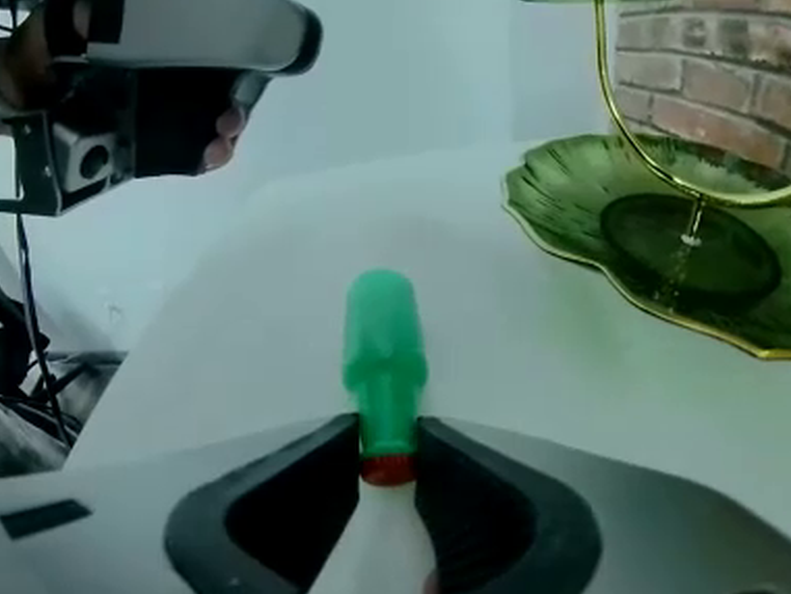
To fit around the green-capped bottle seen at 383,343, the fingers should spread 34 mm.
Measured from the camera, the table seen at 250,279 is 238 mm away.
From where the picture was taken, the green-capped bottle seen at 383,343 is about 124 mm away.
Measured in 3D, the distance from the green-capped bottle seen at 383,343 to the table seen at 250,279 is 160 mm.
